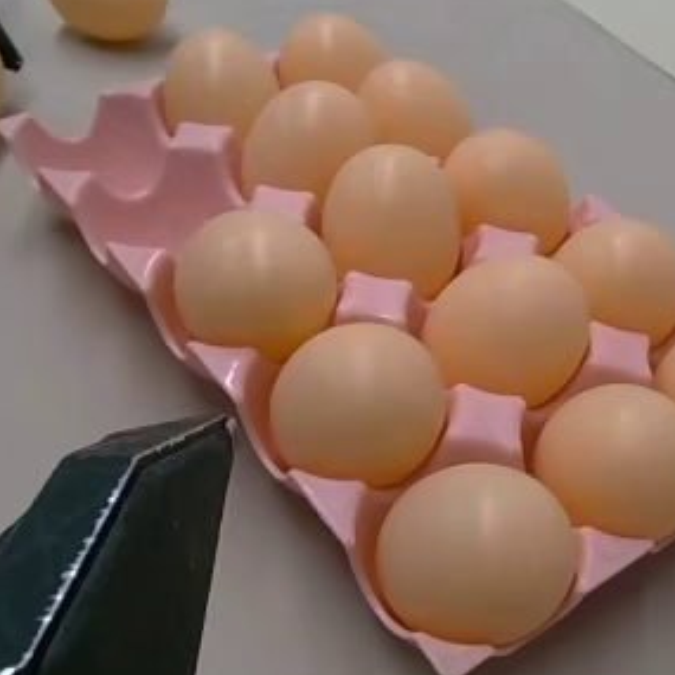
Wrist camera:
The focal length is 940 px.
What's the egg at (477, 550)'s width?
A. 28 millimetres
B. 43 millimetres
B
